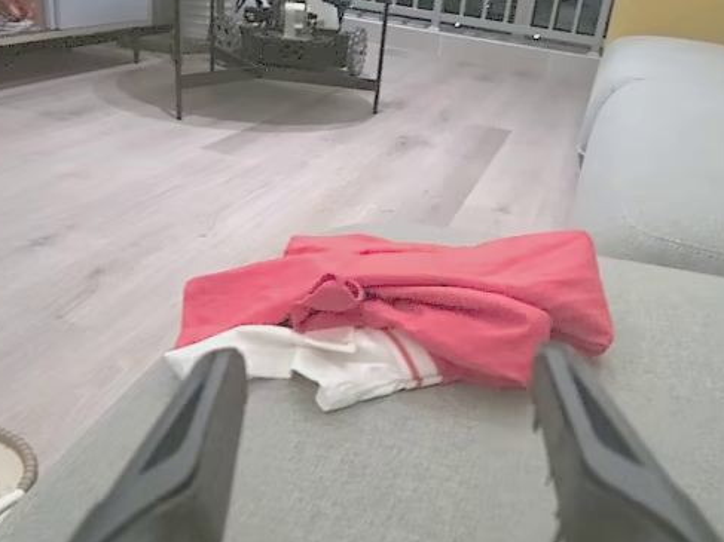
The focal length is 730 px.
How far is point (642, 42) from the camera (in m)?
2.335
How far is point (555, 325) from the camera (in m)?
0.395
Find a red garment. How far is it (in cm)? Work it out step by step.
Position in the image: (506, 293)
Edges: (183, 314), (606, 308)
Span in the image = sqrt((606 - 183)^2 + (314 - 308)^2) = 423 px
Actual span: about 23.7 cm
Distance = focal length * actual span / span in the image = 730 * 23.7 / 423 = 40.9 cm
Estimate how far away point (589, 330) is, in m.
0.395
